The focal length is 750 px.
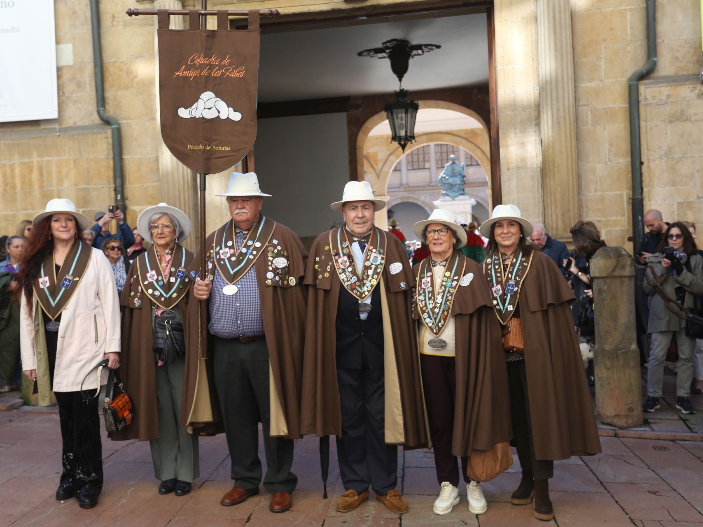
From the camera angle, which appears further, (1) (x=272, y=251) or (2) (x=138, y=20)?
(2) (x=138, y=20)

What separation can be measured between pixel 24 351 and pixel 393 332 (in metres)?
2.32

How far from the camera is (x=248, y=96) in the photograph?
15.0 feet

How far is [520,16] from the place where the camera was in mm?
8279

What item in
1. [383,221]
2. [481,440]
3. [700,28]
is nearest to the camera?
[481,440]

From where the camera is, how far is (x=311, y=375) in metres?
4.45

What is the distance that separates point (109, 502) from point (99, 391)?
70 centimetres

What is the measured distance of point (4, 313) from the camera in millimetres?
7625

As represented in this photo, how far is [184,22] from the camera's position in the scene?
8.63m

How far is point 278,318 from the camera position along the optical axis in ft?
14.9

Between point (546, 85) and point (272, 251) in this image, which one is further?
point (546, 85)

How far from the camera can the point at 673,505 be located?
4440mm

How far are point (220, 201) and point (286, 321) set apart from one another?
4.65m

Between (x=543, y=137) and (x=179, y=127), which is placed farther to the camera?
(x=543, y=137)

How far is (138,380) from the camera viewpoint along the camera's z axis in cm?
474

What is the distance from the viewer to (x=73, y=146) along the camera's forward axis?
910cm

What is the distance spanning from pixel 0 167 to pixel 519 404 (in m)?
7.46

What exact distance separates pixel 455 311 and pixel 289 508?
5.07 feet

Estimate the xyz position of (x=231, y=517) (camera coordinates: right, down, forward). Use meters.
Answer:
(-0.70, 1.49, 4.39)

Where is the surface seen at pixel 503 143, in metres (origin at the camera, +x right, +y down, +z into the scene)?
(1.68, -1.33, 8.35)

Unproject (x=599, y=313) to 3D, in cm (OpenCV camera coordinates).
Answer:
(202, 41, 616)

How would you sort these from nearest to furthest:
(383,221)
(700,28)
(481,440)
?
1. (481,440)
2. (700,28)
3. (383,221)

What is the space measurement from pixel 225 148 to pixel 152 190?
183 inches
